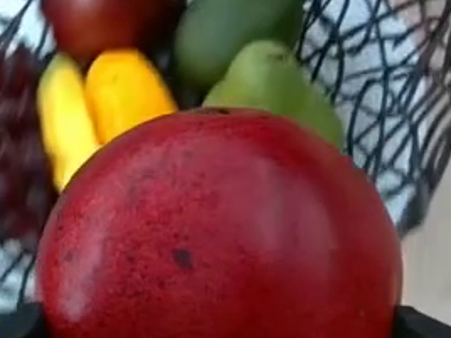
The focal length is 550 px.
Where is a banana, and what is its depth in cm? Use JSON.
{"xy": [68, 116], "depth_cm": 30.2}
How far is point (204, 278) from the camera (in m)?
0.086
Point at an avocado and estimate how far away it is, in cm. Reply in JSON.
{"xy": [236, 19], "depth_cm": 29.5}
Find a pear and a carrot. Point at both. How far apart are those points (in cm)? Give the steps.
Pear: at (275, 81), depth ≈ 26.3 cm
Carrot: at (128, 91), depth ≈ 29.7 cm
Gap in the image plane ≈ 7.3 cm
Depth gap = 29.7 - 26.3 = 3.4 cm
Straight-line distance = √(gap in the image plane² + depth gap²) = √(7.3² + 3.4²) = 8.1 cm
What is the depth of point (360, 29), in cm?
33.2
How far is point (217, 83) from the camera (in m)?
0.296
